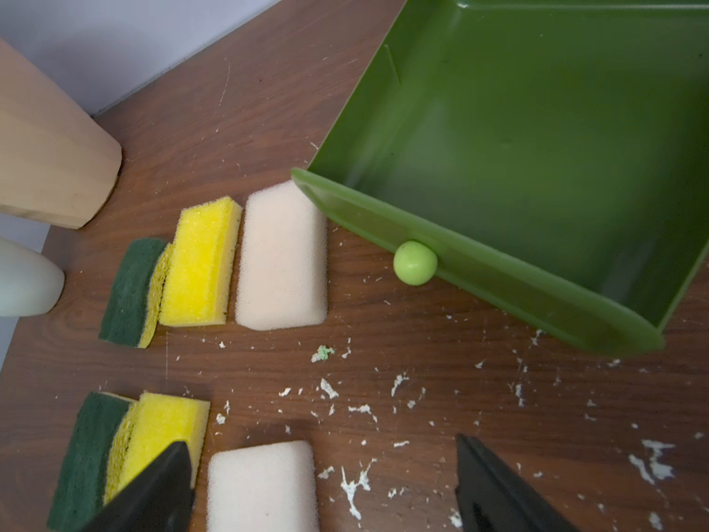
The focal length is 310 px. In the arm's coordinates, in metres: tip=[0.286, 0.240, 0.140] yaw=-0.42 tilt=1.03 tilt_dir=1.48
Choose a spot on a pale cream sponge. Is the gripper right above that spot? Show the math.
Pale cream sponge: at (262, 483)
Spot straight below the gripper: (405, 456)
Error right in the image: about -0.087 m
Error up in the image: about -0.015 m
Image right, in the arm's axes = (cos(yaw), sin(yaw)) = (cos(-0.42), sin(-0.42)) = (0.913, -0.408)
Image up, in the arm's axes = (-sin(yaw), cos(yaw)) = (0.408, 0.913)
Move = error right * image right + error up * image up = -0.087 * (0.913, -0.408) + (-0.015) * (0.408, 0.913) = (-0.086, 0.022) m
New position = tip + move = (0.286, 0.240) + (-0.086, 0.022) = (0.200, 0.262) m
Distance to move = sqrt((-0.086)^2 + 0.022^2) = 0.089 m
Lined up (within 0.02 m)? 0.089 >= 0.02, so no
